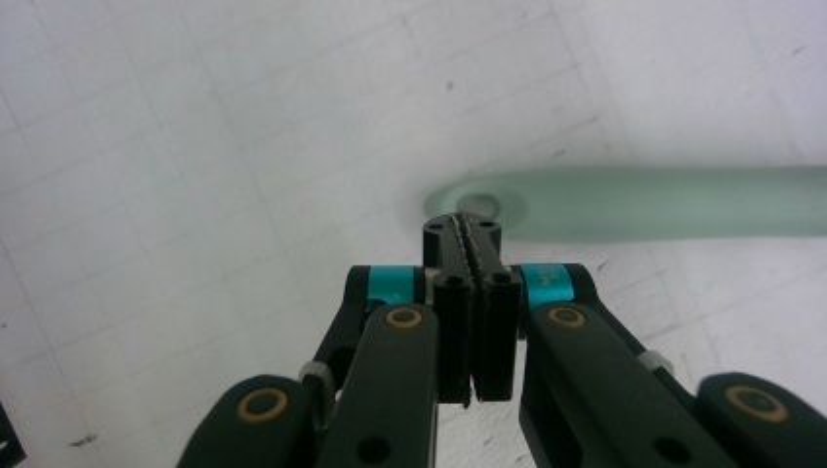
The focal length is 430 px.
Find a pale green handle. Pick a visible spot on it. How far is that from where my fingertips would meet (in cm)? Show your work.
Where the fingertips would meet: pixel (446, 258), depth ≈ 11.2 cm
Pale green handle: pixel (572, 203), depth ≈ 14.6 cm
Ahead = object depth - fingertip depth = 14.6 - 11.2 = 3.4 cm
Right of the fingertips ≈ 4.6 cm
Down from the fingertips ≈ -1.7 cm
Straight-line distance = sqrt(ahead^2 + right^2 + down^2) = sqrt(3.4^2 + 4.6^2 + (-1.7)^2) = 6.0 cm
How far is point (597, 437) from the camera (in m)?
0.05
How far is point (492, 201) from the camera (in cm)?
14.7
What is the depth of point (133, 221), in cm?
15.0
